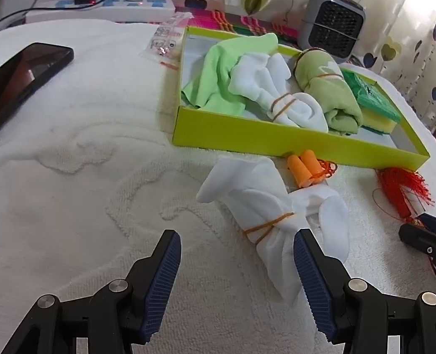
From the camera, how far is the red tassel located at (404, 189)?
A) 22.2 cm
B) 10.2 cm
A) 22.2 cm
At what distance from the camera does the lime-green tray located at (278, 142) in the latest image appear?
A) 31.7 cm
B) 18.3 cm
B) 18.3 cm
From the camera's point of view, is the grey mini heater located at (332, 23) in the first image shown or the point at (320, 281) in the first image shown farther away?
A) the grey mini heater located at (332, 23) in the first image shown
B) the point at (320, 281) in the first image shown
A) the grey mini heater located at (332, 23) in the first image shown
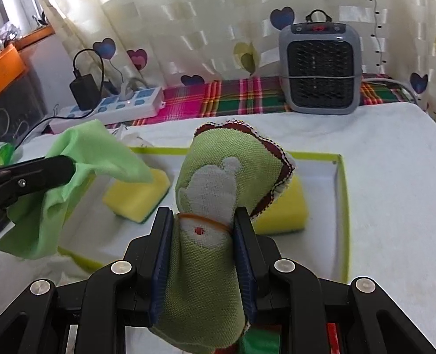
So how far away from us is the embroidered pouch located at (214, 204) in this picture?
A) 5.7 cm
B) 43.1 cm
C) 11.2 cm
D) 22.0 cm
C) 11.2 cm
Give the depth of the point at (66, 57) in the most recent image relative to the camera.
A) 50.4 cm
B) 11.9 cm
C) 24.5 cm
A) 50.4 cm
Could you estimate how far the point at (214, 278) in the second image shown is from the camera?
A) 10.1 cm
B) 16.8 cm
A) 10.1 cm
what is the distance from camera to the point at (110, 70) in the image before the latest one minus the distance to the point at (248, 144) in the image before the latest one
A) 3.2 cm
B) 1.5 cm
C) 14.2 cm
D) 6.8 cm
A) 3.2 cm
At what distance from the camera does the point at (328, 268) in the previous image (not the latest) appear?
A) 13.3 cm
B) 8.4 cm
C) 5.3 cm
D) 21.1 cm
B) 8.4 cm
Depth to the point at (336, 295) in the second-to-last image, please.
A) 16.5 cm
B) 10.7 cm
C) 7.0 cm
C) 7.0 cm
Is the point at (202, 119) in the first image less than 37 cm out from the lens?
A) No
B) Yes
B) Yes
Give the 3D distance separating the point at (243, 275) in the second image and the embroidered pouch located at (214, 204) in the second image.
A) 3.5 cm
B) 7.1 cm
A) 3.5 cm
